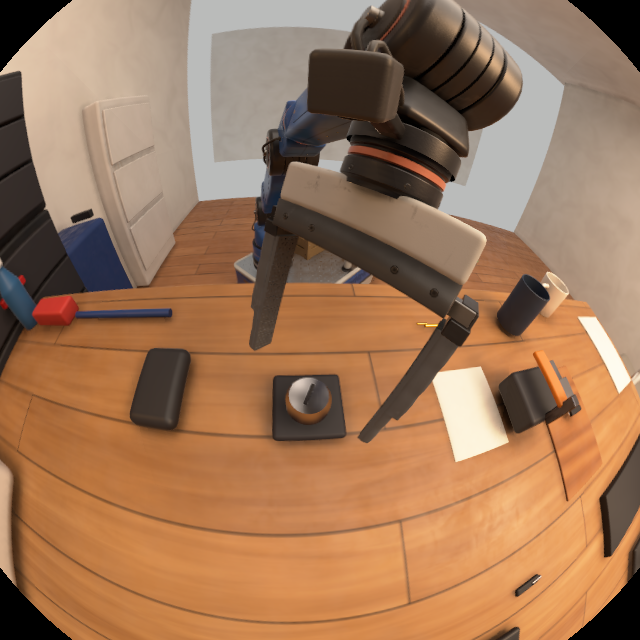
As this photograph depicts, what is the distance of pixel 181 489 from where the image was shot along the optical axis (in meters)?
0.202

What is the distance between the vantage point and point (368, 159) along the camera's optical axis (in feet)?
0.335

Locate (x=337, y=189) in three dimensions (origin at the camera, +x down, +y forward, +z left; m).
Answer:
(-0.074, 0.125, -0.010)

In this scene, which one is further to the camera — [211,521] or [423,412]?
[423,412]

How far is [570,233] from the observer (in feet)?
6.360

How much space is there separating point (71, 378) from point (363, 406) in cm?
49.0

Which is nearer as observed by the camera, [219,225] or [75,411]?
[75,411]

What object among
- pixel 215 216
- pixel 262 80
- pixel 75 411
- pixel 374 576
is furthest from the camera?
pixel 262 80

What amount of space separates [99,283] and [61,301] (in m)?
0.632

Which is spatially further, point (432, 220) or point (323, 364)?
point (323, 364)

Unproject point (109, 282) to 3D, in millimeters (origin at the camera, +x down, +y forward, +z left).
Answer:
(-175, 832, 984)

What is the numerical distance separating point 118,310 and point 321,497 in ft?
1.481

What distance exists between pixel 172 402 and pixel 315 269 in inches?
43.55

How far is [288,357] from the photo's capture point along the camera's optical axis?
0.340 meters

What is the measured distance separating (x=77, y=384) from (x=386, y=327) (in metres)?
0.543

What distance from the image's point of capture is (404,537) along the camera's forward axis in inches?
7.31

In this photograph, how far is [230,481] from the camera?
0.220 m

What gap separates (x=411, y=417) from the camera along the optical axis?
29.1 cm

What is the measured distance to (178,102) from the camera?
4.657ft

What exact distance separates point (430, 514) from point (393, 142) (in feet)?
1.142

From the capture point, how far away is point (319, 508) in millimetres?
211

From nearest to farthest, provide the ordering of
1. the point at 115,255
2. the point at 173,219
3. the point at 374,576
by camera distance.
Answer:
the point at 374,576, the point at 115,255, the point at 173,219

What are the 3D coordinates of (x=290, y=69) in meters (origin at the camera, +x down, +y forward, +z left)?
(-4.687, 2.807, 0.552)
